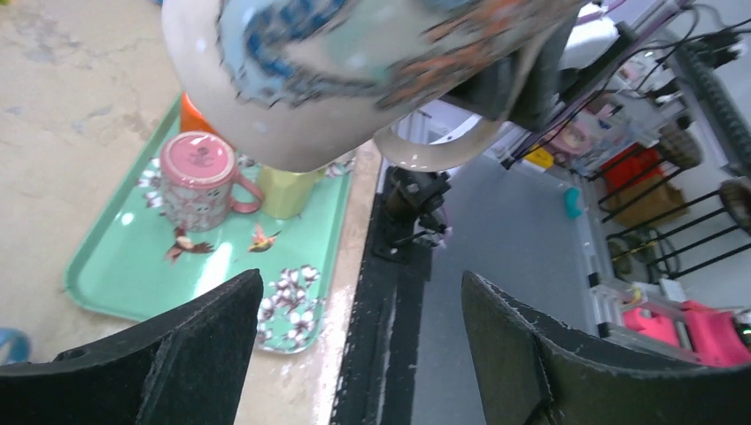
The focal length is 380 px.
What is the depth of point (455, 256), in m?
0.697
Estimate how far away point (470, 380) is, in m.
0.584
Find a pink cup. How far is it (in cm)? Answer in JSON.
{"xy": [197, 157], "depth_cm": 45.5}
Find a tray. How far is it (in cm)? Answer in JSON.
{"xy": [131, 278], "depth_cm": 46.6}
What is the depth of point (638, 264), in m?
2.292
